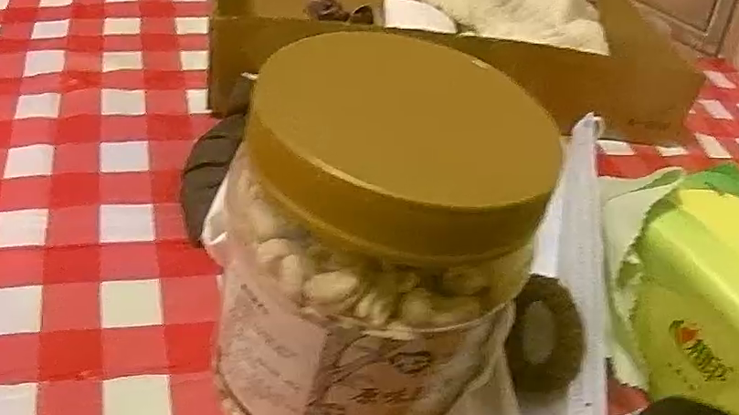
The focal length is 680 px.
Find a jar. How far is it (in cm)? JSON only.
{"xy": [393, 176], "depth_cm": 16.3}
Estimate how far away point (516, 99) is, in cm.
20.2
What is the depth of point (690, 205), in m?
0.263
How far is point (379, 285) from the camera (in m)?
0.180
